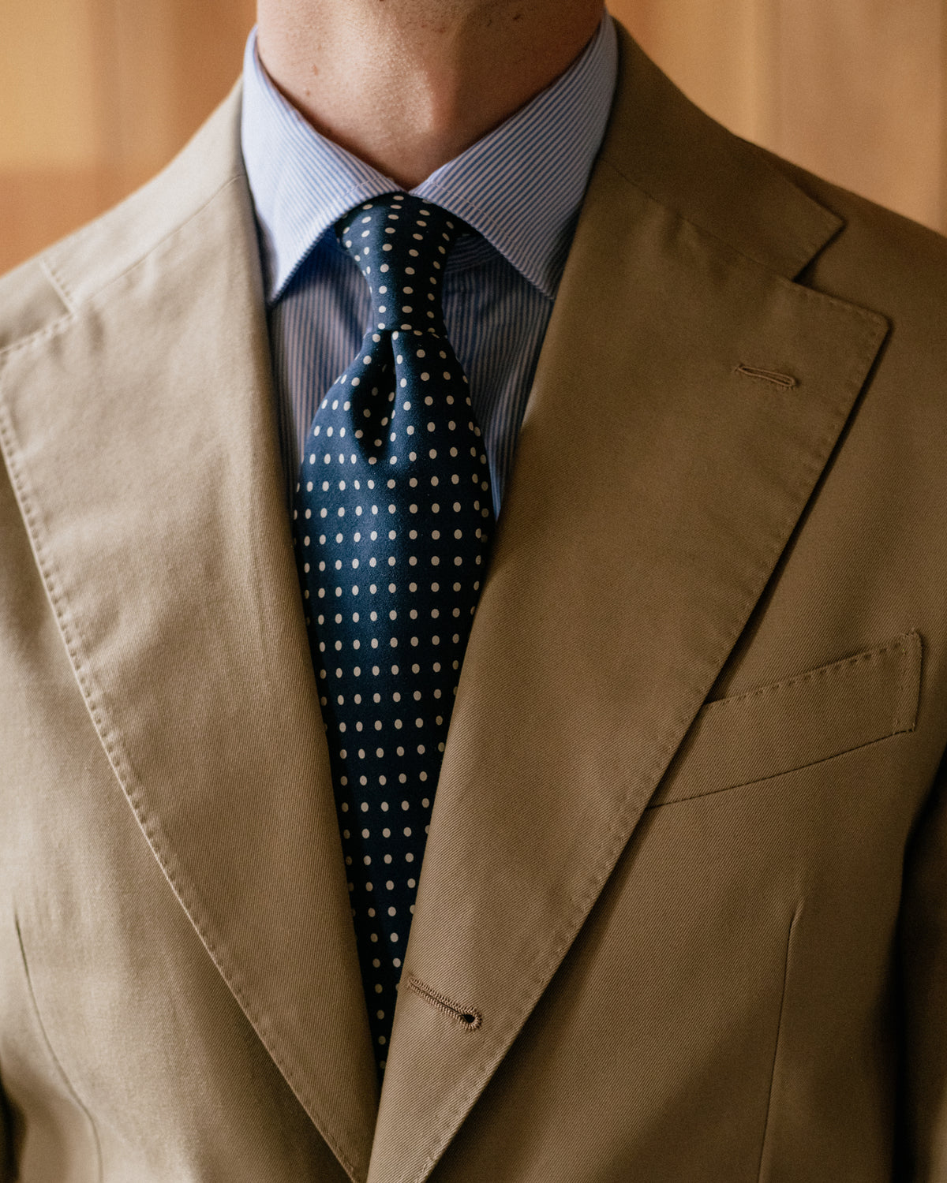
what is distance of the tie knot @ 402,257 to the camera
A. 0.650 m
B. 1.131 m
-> A
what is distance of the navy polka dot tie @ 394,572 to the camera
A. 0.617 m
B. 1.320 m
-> A
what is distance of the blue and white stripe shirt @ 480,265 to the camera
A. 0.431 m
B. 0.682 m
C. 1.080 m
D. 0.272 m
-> B
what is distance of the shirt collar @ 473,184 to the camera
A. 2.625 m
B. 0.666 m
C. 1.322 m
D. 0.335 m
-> B
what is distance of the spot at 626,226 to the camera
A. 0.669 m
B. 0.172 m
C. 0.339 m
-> A
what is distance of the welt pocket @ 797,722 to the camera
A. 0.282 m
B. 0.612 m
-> B
